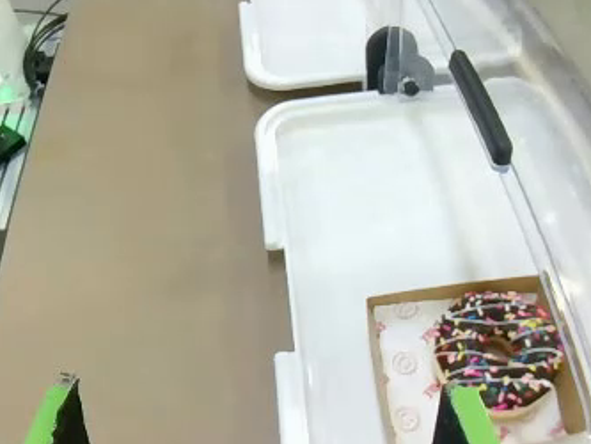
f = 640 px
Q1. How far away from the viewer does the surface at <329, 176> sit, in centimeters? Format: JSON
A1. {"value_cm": 59.1}

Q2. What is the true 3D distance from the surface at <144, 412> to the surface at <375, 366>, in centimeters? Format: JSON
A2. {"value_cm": 17.5}

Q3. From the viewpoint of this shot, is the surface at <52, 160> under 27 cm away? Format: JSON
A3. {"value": false}

